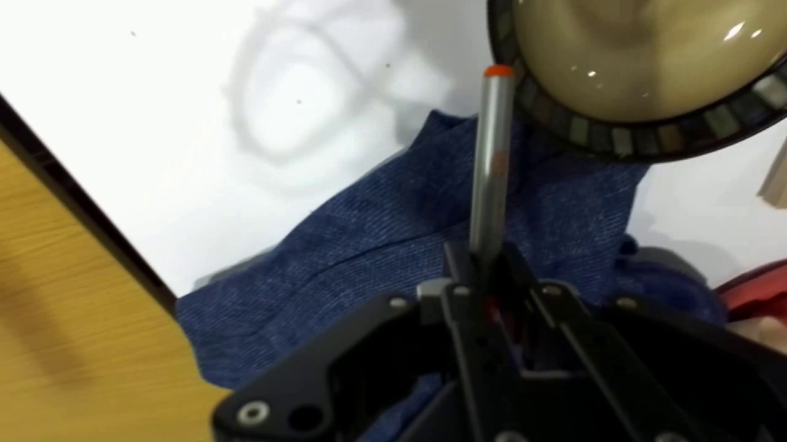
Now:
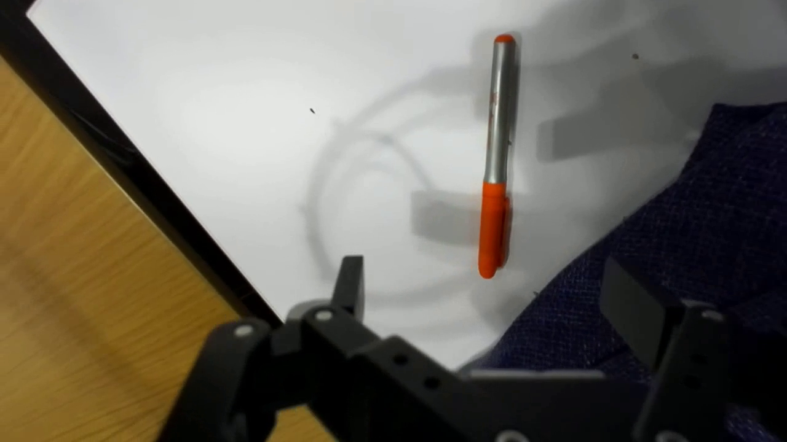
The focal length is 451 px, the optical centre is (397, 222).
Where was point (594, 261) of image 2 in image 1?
[345, 194]
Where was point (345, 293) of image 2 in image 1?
on the gripper
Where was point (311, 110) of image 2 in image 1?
[130, 31]
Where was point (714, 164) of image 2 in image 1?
[416, 148]
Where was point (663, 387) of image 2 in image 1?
on the gripper
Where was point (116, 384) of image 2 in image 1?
out of view
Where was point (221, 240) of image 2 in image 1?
[31, 123]
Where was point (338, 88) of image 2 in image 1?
[156, 19]
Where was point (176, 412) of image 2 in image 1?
on the gripper
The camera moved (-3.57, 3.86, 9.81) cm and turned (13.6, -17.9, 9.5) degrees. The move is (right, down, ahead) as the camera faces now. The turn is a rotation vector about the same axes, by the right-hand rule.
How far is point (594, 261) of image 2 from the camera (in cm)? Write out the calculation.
In image 1: (345, 194)
Lens distortion: small
Without the rotation = (345, 194) rotated by (-13.6, 17.9, -9.5) degrees = (493, 300)
Parallax in x = 493 - 594 = -101 px
Pixels from centre = 493 - 397 = 96 px
Depth = (focal length * move right - pixels from centre * move ahead) / parallax = (451 * (-3.57) - 96 * 9.81) / (-101) = (-1610.07 - 941.76) / (-101) = -2551.83 / (-101) = 25.3 cm
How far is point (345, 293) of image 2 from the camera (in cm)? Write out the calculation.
In image 1: it moves with the camera, so can't triangulate
Depth by eye ~ 13.0 cm
